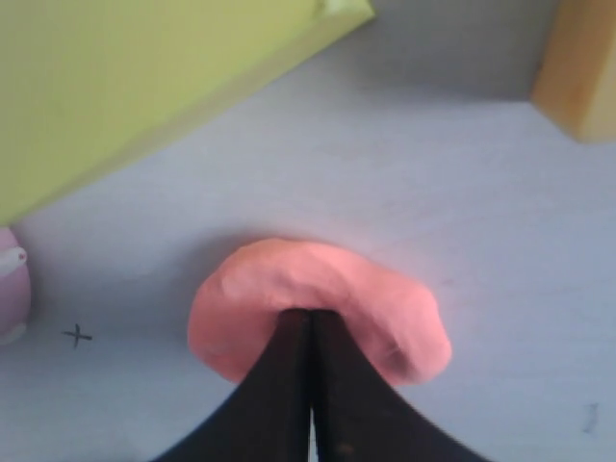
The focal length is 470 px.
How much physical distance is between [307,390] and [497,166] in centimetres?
6.5

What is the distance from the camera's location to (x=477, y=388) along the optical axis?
0.432 feet

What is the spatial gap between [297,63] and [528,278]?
0.076m

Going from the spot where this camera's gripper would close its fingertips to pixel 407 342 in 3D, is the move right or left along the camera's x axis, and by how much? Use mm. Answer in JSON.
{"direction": "right", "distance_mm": 22}

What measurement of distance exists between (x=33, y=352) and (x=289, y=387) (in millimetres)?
120

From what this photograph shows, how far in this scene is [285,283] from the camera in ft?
0.386

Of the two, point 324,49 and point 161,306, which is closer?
point 324,49

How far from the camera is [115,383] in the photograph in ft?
0.519

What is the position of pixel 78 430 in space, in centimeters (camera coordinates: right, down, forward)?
(-8.1, 7.7, 17.0)

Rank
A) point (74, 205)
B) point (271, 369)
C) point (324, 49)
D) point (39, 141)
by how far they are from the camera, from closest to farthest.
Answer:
1. point (39, 141)
2. point (271, 369)
3. point (324, 49)
4. point (74, 205)

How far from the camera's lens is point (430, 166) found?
0.113 m

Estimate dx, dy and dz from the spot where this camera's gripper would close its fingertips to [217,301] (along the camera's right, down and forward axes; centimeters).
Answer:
(-2.5, -1.0, 0.4)

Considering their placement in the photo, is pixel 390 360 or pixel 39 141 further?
pixel 390 360

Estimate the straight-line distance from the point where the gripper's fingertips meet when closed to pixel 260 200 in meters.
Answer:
0.040

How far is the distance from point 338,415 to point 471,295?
63 millimetres

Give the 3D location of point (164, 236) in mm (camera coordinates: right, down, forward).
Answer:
(-40, 7, 134)

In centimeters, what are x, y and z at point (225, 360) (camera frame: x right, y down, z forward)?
(-2.2, 4.1, 13.2)

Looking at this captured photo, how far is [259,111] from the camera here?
0.381 ft

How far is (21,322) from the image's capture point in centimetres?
14.3

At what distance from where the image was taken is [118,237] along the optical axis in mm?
137

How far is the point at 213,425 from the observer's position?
69 millimetres

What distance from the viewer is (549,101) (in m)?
0.095

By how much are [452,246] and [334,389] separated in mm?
54

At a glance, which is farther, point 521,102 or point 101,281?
point 101,281

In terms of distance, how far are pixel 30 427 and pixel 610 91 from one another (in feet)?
0.667

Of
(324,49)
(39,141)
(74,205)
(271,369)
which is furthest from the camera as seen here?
(74,205)

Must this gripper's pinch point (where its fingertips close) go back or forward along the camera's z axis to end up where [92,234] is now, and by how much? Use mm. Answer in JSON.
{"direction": "forward", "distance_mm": 18}
